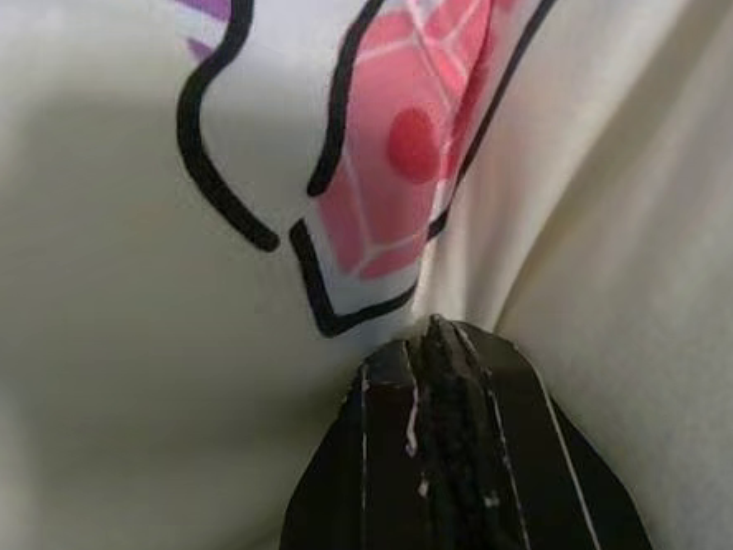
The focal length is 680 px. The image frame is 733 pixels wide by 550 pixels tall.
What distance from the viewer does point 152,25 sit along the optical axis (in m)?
0.07

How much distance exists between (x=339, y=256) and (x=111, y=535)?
44 mm

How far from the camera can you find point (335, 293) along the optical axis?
86 millimetres

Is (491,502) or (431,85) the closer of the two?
(491,502)

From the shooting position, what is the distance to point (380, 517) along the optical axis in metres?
0.06

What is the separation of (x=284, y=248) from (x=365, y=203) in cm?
1.2

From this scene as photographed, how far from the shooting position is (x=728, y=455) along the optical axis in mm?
66

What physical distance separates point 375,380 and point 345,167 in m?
0.03

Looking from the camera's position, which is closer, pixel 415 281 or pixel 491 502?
pixel 491 502

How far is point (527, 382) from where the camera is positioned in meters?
0.07

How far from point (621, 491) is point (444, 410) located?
19 millimetres

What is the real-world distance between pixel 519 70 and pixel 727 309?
0.130 feet

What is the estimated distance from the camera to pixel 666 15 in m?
0.08

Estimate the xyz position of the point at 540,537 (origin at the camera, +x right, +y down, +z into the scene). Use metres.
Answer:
(0.016, 0.024, 0.059)

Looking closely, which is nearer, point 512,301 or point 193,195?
point 193,195

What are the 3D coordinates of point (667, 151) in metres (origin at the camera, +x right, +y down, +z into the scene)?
(0.036, -0.015, 0.079)

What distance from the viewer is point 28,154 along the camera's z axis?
0.221 ft

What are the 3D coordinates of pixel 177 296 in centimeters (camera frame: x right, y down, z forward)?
(-2.1, 0.3, 7.5)

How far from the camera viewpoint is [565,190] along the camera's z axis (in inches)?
3.42

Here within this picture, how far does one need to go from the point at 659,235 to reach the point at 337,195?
38 mm

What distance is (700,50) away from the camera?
0.08 metres
